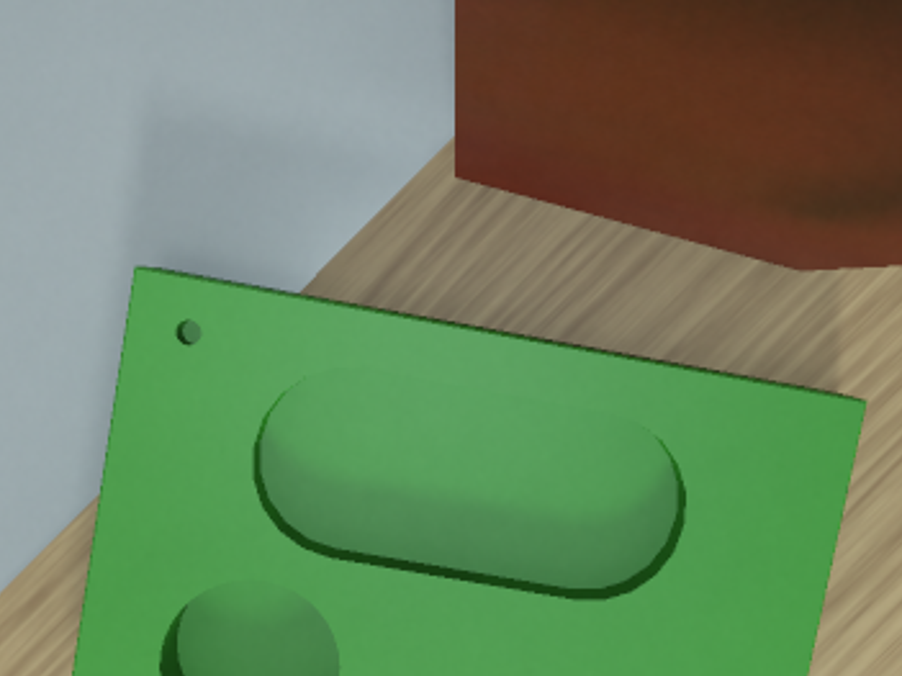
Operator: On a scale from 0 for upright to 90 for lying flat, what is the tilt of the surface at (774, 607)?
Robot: 90 degrees
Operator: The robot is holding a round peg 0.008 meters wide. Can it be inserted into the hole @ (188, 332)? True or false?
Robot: False
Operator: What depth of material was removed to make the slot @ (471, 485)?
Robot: 0.008 meters
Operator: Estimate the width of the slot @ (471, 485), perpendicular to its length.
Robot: 0.036 meters
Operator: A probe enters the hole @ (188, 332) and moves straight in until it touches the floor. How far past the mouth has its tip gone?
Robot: 0.005 meters
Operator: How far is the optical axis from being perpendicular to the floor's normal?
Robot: 88 degrees
